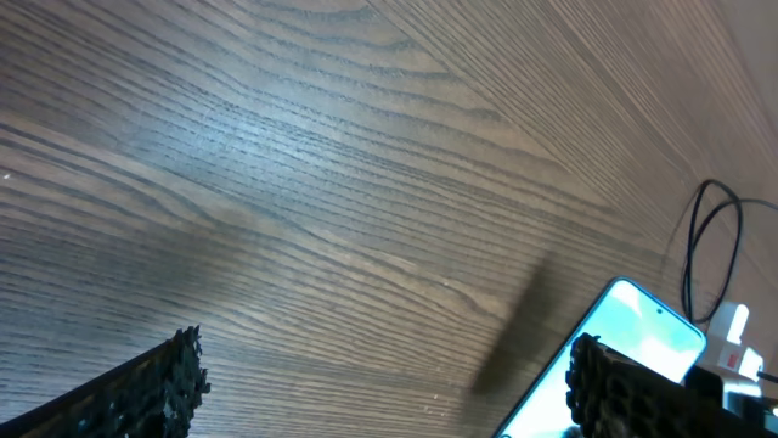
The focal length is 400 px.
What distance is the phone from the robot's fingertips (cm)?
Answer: Approx. 26.4 centimeters
